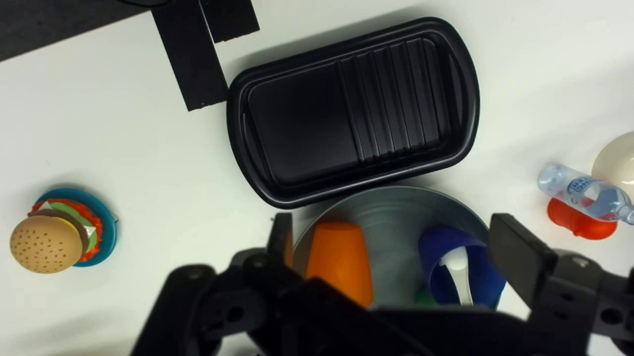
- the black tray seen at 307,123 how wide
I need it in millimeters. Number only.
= 152
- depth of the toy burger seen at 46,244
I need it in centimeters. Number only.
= 37.1
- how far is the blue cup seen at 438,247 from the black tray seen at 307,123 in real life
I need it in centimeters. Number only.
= 18.9
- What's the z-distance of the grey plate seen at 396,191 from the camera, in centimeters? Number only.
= 39.2
